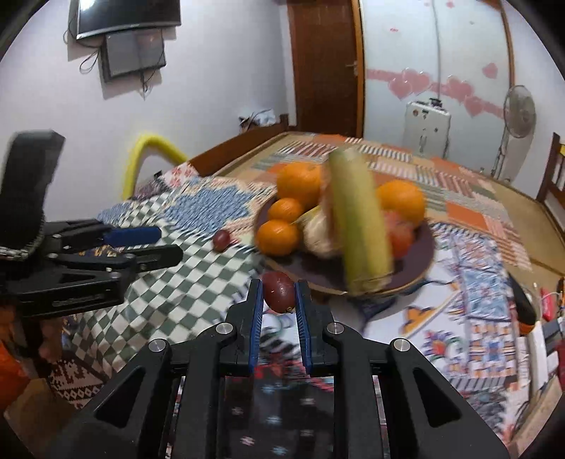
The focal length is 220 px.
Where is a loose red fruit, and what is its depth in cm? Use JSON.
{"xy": [221, 239], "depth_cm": 23.0}
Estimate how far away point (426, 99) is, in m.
1.284
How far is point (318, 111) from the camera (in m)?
2.386
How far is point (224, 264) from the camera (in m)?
0.216
